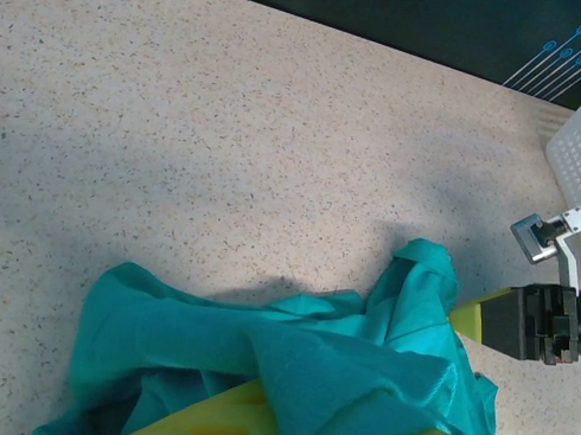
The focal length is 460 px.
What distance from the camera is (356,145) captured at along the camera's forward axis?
532mm

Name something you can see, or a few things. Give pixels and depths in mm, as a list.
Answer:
- teal t-shirt (320, 373): 80 mm

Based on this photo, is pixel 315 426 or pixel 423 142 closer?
pixel 315 426

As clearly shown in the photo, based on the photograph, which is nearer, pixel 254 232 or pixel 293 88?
pixel 254 232

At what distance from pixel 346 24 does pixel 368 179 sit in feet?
0.747

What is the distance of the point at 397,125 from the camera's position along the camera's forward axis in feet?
1.902

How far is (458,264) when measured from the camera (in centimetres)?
52.4

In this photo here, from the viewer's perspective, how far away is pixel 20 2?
0.417 m

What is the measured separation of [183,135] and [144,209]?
3.44 inches

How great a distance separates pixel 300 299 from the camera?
39.2 cm

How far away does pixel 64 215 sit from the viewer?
35.5cm

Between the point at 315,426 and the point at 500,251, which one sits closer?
the point at 315,426

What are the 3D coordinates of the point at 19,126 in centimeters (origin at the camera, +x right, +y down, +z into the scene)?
(-21.9, -7.4, 36.9)

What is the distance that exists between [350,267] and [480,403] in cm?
17.6

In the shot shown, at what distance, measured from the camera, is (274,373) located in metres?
0.083

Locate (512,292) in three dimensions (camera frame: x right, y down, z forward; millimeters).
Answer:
(186, 63, 385)

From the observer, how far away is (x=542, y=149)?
2.324 feet

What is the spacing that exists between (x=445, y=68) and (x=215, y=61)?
0.366 m
